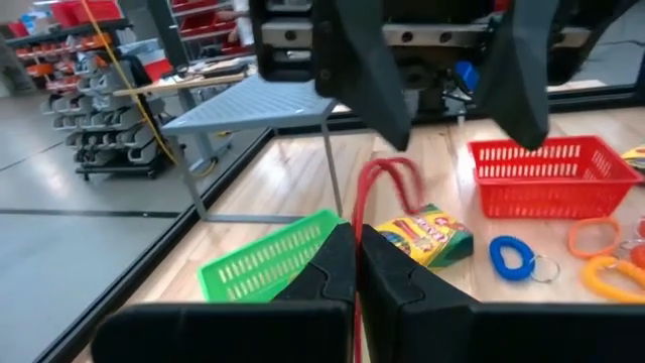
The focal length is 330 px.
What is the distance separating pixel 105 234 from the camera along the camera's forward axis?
2.155 m

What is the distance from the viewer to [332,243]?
0.290 ft

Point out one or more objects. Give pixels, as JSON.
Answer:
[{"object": "thin red rubber band", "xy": [364, 190]}]

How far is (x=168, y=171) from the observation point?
2861 millimetres

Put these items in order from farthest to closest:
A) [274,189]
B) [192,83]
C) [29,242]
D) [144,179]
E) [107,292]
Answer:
[144,179], [29,242], [192,83], [274,189], [107,292]

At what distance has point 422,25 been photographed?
0.548 ft

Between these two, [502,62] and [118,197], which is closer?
[502,62]

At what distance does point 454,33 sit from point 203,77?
2.271 meters

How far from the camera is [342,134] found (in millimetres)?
711

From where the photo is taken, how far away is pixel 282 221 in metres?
0.466

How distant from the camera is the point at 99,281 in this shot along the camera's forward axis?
173.3 cm

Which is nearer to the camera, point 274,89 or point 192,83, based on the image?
point 274,89

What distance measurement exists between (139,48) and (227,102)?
2.358 metres

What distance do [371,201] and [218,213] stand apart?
244mm

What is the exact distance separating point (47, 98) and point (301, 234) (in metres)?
3.485

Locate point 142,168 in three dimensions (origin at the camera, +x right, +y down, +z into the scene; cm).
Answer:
(-154.5, -13.3, 274.6)

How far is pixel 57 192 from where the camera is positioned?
295.3 cm

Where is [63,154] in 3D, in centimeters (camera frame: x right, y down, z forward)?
(-310.2, -35.5, 383.5)
